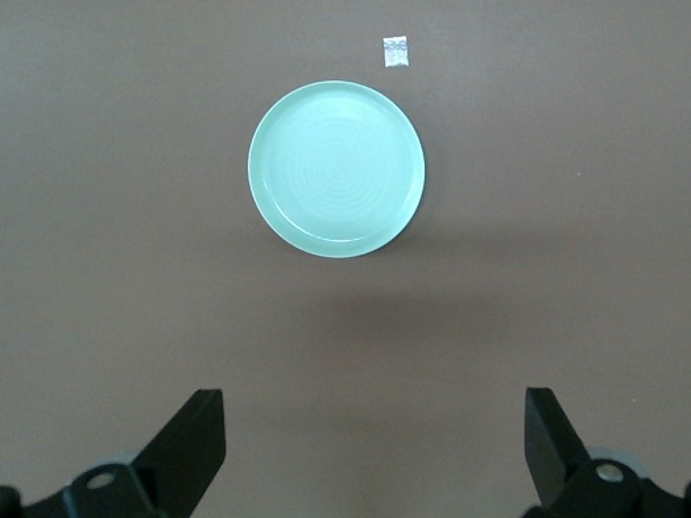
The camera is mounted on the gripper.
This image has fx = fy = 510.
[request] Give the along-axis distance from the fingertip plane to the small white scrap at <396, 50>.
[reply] Measured along the approach axis, the fingertips are short of the small white scrap at <396, 50> by 14.9 in.
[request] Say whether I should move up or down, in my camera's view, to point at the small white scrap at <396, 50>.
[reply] For the fingers to point right at the small white scrap at <396, 50>, the wrist-cam view says move up.
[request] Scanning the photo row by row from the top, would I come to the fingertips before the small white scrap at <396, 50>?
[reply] No.
